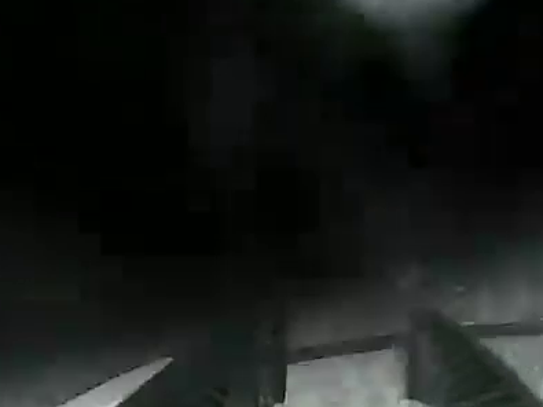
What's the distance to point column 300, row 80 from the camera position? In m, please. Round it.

roughly 0.18 m

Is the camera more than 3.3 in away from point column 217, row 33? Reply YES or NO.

YES

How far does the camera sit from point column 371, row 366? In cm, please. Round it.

roughly 22 cm

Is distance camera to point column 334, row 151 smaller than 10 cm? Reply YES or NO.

NO

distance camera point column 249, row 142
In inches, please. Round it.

roughly 7 in

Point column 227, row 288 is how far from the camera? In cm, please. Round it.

roughly 21 cm

